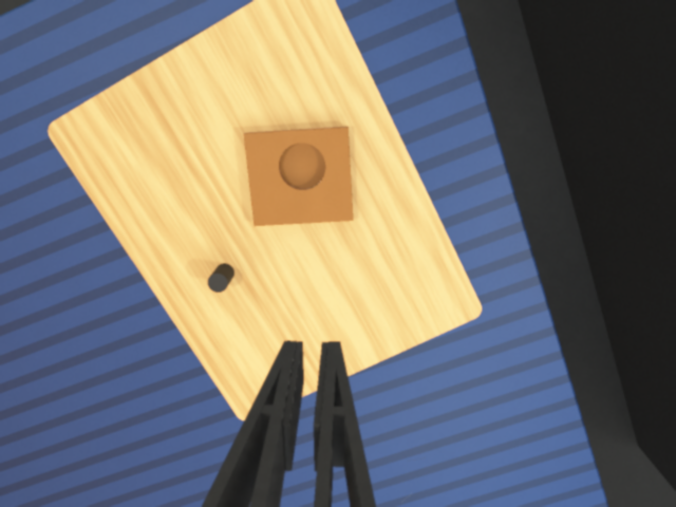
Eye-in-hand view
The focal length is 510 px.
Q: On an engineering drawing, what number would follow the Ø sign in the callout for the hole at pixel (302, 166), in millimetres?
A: 41 mm
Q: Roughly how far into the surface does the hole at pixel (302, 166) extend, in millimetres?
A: 10 mm
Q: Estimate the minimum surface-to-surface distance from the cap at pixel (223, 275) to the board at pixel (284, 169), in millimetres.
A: 50 mm
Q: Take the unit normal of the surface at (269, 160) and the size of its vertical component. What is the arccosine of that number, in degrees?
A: 0°
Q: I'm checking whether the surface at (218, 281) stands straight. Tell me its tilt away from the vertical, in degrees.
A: 89°
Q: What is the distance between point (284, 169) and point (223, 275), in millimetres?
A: 110 mm
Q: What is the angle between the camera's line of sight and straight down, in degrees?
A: 17°
